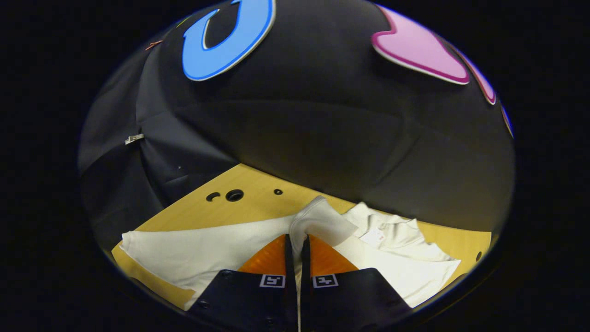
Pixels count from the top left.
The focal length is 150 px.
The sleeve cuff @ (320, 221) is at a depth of 160mm.
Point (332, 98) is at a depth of 161mm.
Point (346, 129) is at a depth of 188mm.
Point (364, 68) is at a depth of 109mm.
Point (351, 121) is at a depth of 175mm.
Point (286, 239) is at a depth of 123mm.
